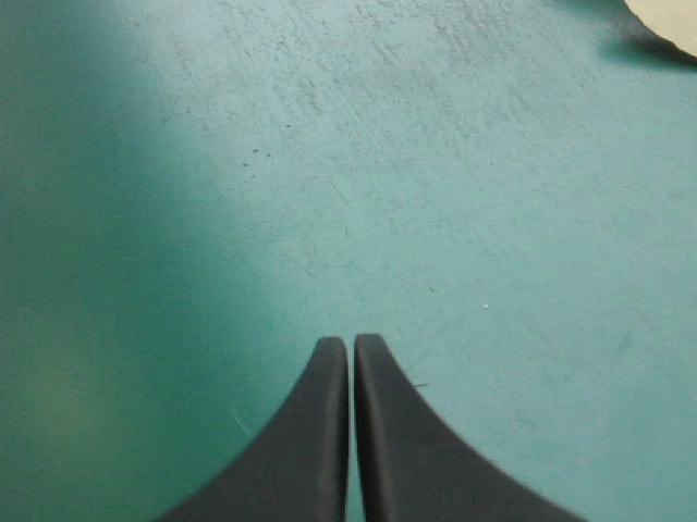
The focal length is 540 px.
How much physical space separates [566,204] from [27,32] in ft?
1.55

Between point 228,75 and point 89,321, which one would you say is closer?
point 89,321

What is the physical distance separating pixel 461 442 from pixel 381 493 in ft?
0.06

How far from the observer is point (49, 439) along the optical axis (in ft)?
0.88

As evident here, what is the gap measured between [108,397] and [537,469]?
209 mm

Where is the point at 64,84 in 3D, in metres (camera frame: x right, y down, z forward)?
(-0.223, -0.120, 0.433)

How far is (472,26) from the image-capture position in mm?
415

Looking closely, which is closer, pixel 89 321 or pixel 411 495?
pixel 411 495

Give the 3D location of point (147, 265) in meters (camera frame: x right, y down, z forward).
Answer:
(-0.117, 0.019, 0.322)

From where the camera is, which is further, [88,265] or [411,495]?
[88,265]

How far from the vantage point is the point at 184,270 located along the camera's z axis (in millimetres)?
317

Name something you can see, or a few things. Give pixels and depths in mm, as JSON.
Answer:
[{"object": "box", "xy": [670, 22], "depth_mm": 388}]

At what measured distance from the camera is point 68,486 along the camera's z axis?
0.26 metres

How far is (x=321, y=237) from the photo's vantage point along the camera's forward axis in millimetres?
319

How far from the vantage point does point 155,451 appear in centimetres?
25.9

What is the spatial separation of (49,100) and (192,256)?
0.21 m

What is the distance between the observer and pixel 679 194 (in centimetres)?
30.7

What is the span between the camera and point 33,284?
0.32 metres
